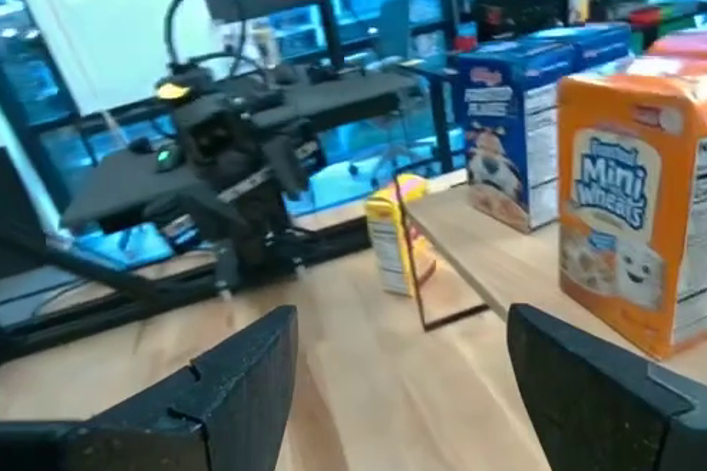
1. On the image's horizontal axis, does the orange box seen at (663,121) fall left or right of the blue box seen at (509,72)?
right
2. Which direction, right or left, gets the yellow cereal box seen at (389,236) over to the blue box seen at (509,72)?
right
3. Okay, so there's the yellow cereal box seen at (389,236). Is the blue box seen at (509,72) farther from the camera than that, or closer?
closer
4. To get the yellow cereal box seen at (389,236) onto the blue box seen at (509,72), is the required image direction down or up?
up
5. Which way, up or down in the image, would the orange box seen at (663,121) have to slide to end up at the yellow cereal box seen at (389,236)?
down
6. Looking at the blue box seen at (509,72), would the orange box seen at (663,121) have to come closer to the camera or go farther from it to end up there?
farther
